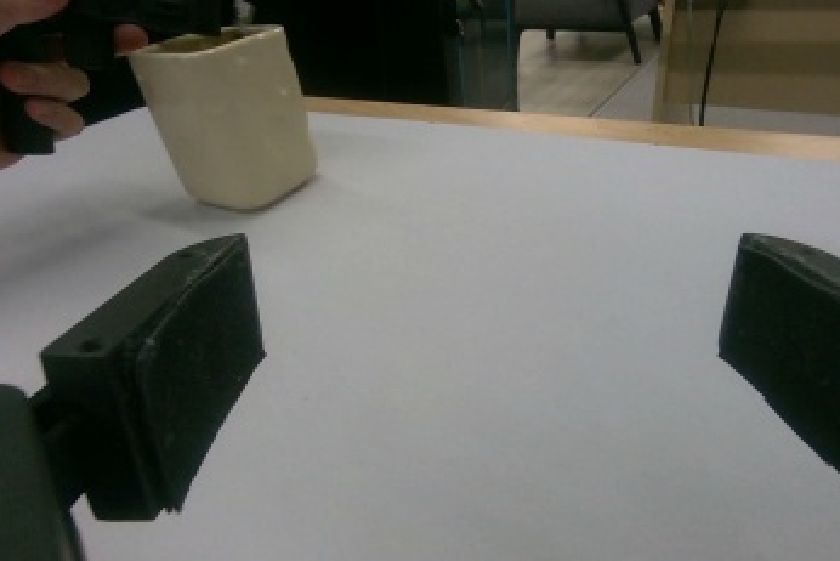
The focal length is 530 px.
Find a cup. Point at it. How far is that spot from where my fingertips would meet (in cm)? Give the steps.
Where the fingertips would meet: pixel (494, 302), depth ≈ 11.2 cm
Cup: pixel (219, 83), depth ≈ 31.9 cm
Ahead = object depth - fingertip depth = 31.9 - 11.2 = 20.7 cm
Right of the fingertips ≈ -15.0 cm
Down from the fingertips ≈ -12.1 cm
Distance = √(ahead² + right² + down²) = √(20.7² + (-15.0)² + (-12.1)²) = 28.3 cm
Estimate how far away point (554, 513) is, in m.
0.169
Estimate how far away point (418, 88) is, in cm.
162.3
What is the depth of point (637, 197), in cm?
33.4
